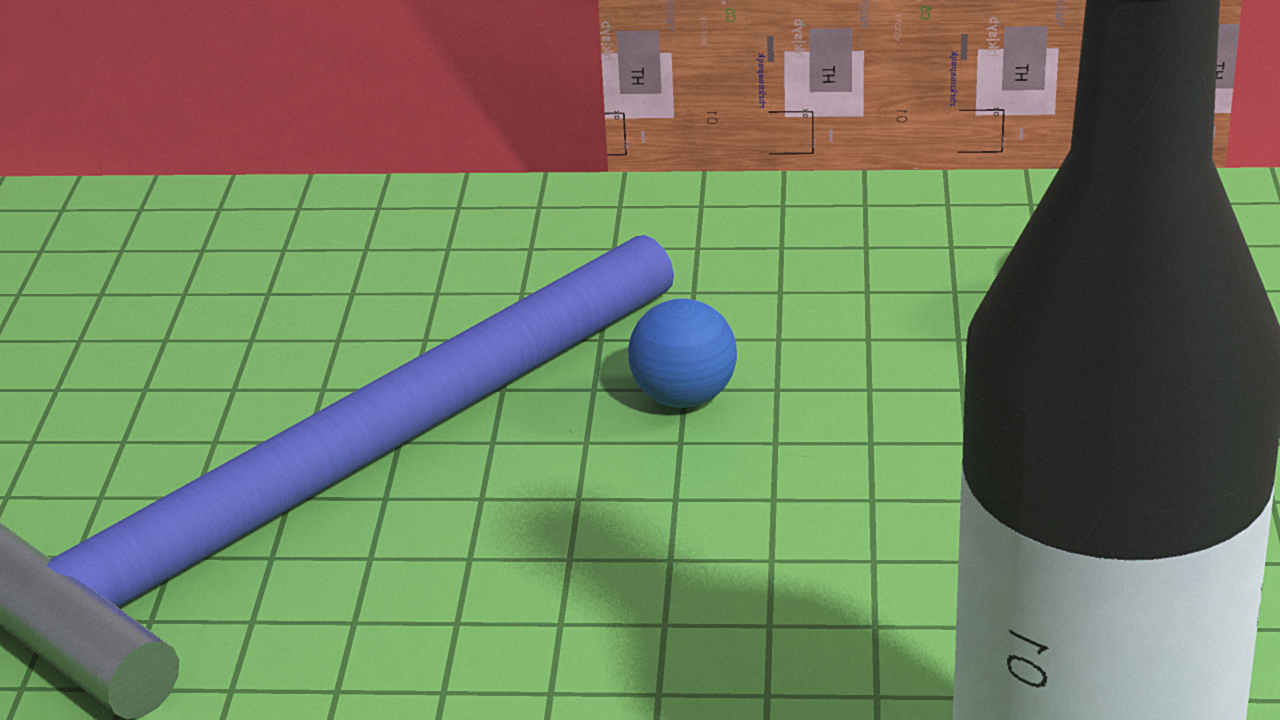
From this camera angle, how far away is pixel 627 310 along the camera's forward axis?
3.102 ft

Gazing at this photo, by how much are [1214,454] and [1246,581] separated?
1.91 inches

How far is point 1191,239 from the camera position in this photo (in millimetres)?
552

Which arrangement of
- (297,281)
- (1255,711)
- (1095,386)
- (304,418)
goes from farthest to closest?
1. (297,281)
2. (304,418)
3. (1255,711)
4. (1095,386)

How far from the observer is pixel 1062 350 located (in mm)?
562

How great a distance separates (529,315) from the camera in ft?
3.003

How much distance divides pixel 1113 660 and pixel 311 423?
355 millimetres

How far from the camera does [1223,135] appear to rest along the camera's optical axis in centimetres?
218.7

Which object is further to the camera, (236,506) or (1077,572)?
(236,506)

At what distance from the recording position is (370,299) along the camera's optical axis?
3.204ft

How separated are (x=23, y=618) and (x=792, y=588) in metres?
0.249

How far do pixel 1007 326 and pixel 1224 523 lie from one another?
7.0cm

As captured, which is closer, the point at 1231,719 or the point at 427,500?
the point at 1231,719

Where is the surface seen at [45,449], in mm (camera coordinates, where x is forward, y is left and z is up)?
(899, 217, -33)

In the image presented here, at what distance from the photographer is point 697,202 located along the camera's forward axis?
3.378 feet

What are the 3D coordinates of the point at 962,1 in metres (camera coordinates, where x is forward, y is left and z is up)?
(2.132, -0.279, 0.311)

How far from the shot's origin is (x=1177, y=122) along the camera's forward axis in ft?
1.773

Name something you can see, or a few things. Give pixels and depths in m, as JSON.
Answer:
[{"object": "hammer", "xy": [284, 476], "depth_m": 0.845}]
